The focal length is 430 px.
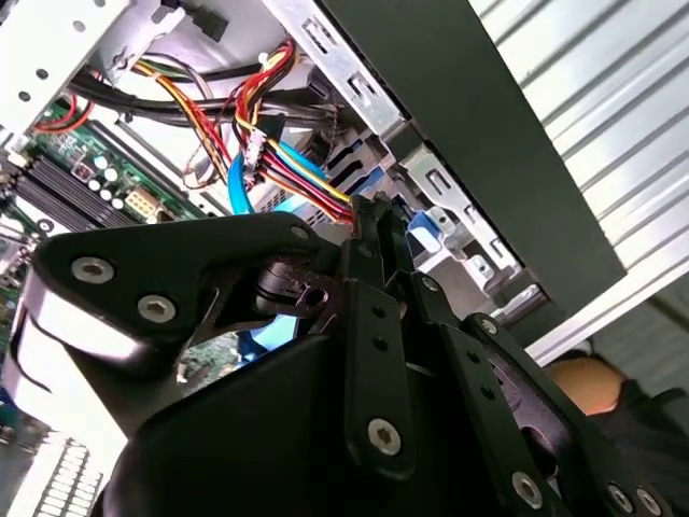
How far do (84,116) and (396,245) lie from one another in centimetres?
23.1

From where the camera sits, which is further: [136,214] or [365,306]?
[136,214]

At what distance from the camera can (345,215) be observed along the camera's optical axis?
0.530 feet

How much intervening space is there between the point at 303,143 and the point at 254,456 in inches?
10.16

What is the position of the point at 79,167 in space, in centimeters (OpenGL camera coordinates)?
(-17.8, 6.0, -28.5)

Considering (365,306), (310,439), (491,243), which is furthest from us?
(491,243)

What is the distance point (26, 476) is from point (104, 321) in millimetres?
391

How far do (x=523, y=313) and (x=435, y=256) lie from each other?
2.05 inches

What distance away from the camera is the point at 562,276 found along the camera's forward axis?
19.6 cm

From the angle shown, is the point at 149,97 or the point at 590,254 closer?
the point at 590,254

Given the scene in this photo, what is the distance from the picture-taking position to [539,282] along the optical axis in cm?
19.7

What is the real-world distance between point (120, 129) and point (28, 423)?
262 millimetres

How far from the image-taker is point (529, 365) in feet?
0.363

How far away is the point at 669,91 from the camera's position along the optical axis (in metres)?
0.345

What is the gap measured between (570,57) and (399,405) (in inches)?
13.66

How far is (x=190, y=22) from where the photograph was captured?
26.9 centimetres

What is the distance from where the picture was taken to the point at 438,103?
0.489 feet

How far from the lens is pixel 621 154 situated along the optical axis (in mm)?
370

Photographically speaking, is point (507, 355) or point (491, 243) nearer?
point (507, 355)

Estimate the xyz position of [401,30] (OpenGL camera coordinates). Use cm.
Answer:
(1.8, 7.2, -13.5)

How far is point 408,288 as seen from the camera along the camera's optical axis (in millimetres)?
124

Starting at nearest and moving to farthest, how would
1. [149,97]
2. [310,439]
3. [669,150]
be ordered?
[310,439] → [149,97] → [669,150]

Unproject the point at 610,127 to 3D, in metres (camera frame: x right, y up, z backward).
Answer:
(0.226, 0.109, -0.356)
